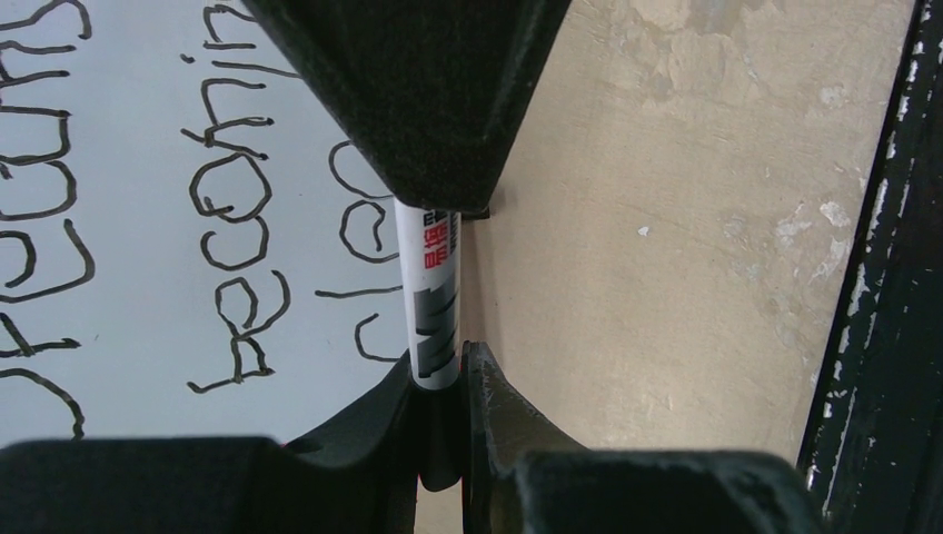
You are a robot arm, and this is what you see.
lateral correction for the whiteboard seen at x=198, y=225: left
gripper advance needed to reach the whiteboard: 91 mm
finger-to-marker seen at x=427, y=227 gap: 83 mm
